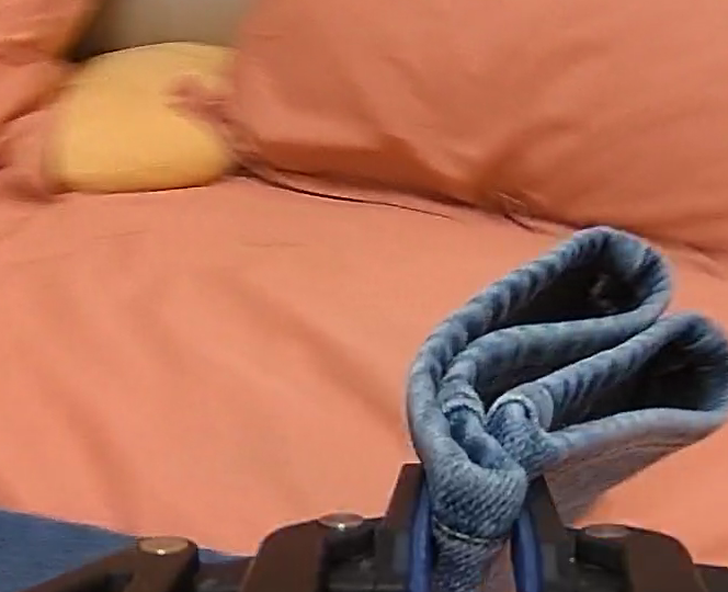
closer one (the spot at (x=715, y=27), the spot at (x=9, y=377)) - The spot at (x=9, y=377).
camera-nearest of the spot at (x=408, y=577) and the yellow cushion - The spot at (x=408, y=577).
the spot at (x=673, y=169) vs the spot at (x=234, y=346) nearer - The spot at (x=234, y=346).
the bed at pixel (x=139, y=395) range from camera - 54.3 centimeters.
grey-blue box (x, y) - Can't see any grey-blue box.
